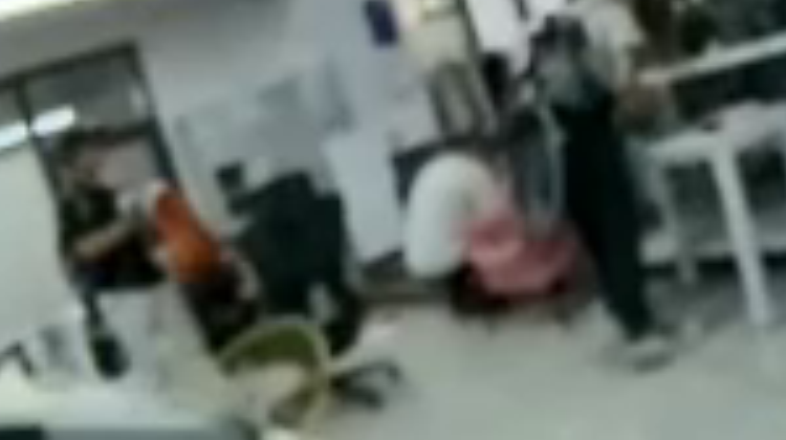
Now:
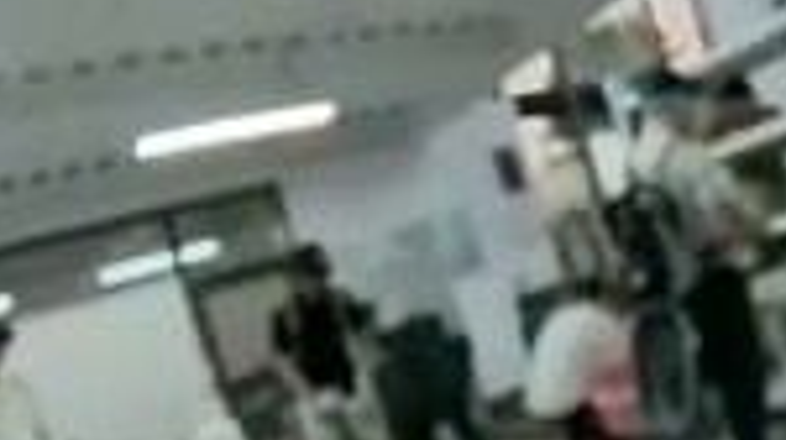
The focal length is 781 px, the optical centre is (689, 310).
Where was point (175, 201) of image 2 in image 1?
[26, 68]
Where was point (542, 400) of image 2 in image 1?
[421, 260]
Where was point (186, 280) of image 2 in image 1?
[41, 151]
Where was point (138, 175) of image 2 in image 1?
out of view
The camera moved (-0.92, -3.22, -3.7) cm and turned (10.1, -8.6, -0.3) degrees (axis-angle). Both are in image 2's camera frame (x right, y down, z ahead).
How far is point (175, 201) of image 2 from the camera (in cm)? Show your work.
Same point in image 1: (26, 68)
Lens distortion: too large to triangulate
Estimated depth ≈ 525.2 cm
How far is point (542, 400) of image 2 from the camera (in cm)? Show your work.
Same point in image 1: (421, 260)
Lens distortion: too large to triangulate
Estimated depth ≈ 439.8 cm
